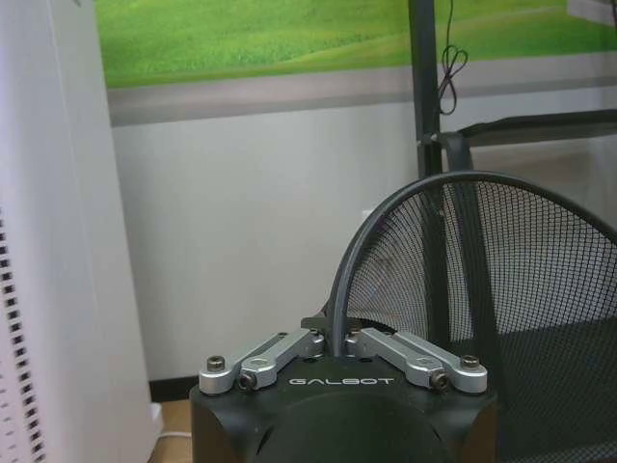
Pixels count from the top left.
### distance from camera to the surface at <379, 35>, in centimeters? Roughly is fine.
91 centimeters.

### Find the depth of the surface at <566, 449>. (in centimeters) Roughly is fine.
Estimated at 55 centimeters.

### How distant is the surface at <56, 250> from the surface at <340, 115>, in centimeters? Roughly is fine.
Just about 68 centimeters.

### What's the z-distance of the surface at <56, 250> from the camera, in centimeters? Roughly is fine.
Roughly 45 centimeters from the viewpoint.

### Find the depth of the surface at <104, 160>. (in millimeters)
Looks like 613 millimeters.

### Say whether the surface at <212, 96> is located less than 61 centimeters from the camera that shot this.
No

